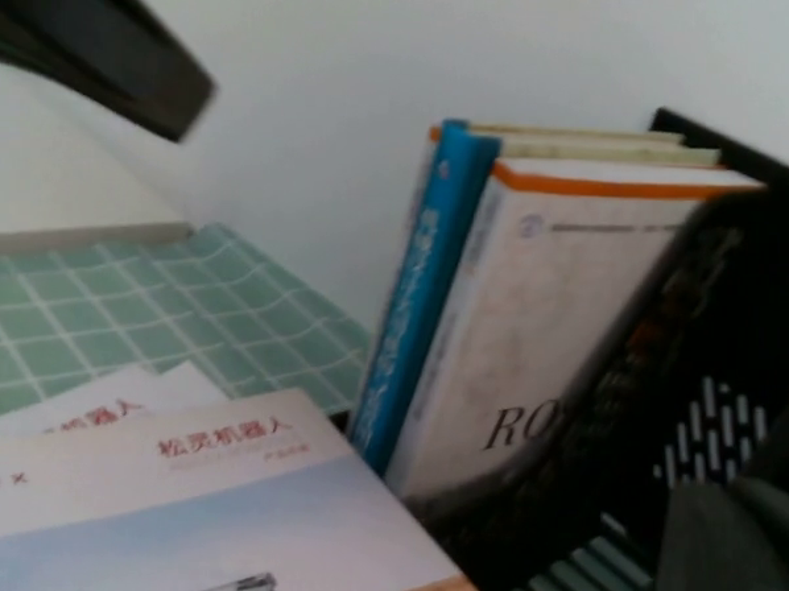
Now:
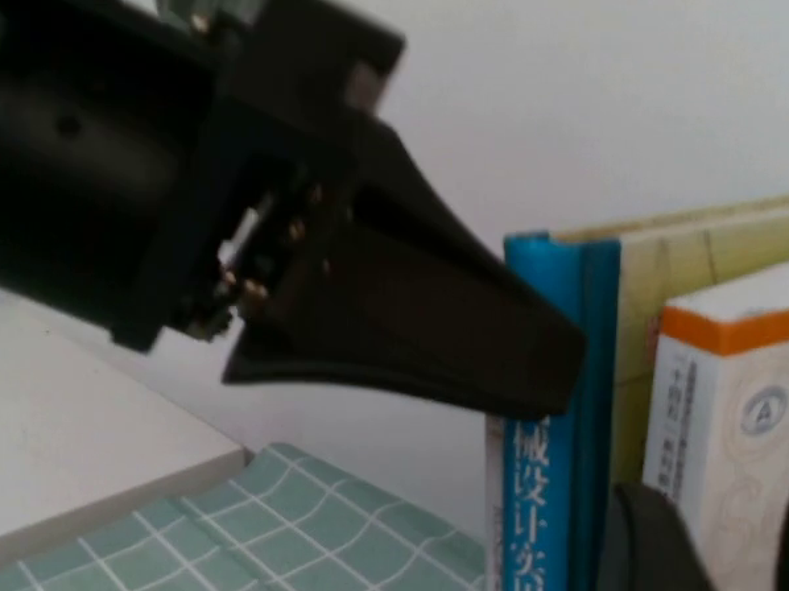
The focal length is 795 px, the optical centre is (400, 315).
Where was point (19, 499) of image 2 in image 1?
[4, 210]
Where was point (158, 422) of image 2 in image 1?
[121, 183]
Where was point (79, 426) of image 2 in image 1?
[54, 168]
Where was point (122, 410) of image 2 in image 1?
[90, 165]
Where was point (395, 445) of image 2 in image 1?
[317, 245]
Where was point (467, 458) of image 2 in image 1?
[370, 265]
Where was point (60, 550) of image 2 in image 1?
[37, 255]
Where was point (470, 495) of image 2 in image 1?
[365, 293]
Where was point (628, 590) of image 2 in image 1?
on the gripper
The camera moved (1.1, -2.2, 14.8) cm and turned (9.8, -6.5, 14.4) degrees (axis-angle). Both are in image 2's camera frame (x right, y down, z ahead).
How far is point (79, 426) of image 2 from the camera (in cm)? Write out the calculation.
Match in image 1: (54, 168)
Lens distortion: small
Corrected for the turn = (54, 168) rotated by (-9.8, 6.5, -14.4) degrees = (151, 382)
Parallax in x = 151 - 79 = 72 px
Pixels from centre = 151 - 400 = -249 px
Depth = (focal length * move right - pixels from centre * move ahead) / parallax = (795 * 1.1 - (-249) * 14.8) / 72 = (874.5 - (-3685.2)) / 72 = 4559.7 / 72 = 63.3 cm
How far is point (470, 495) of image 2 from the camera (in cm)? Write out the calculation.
Match in image 1: (365, 293)
Lens distortion: small
Corrected for the turn = (365, 293) rotated by (-9.8, 6.5, -14.4) degrees = (467, 427)
Parallax in y = 427 - 495 = -68 px
Pixels from centre = 427 - 315 = 112 px
Depth = (focal length * move down - pixels from centre * move ahead) / parallax = (795 * (-2.2) - 112 * 14.8) / (-68) = (-1749 - 1657.6) / (-68) = -3406.6 / (-68) = 50.1 cm
